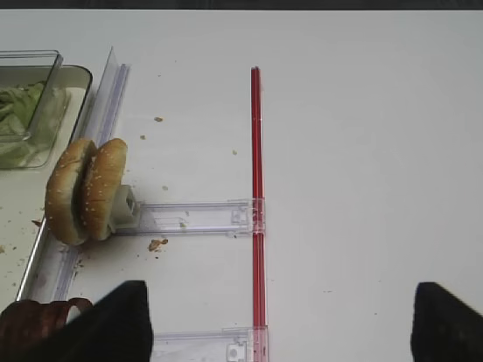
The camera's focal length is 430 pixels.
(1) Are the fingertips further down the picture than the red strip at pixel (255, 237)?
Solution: Yes
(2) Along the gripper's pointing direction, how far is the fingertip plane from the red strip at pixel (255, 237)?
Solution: 25.7 cm
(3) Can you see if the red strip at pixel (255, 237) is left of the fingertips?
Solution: Yes
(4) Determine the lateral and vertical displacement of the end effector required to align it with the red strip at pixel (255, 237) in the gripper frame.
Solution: 2.3 cm left, 10.7 cm down
